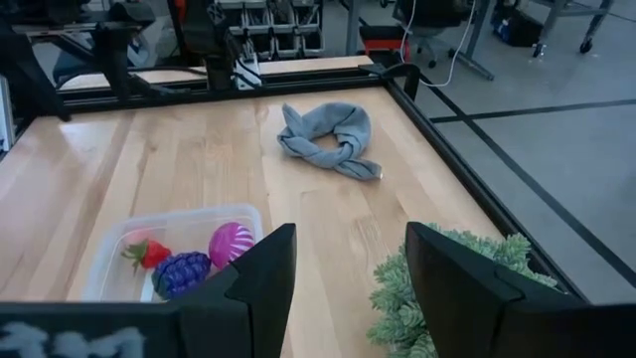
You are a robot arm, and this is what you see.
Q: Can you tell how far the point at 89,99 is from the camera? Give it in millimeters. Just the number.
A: 647
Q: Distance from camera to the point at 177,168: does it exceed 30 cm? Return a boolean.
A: True
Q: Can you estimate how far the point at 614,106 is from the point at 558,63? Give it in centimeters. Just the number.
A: 86.1
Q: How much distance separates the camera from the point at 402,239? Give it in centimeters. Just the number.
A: 42.2
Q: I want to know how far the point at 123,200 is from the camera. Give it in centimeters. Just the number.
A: 46.4
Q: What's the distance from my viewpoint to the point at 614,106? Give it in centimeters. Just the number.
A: 246.0
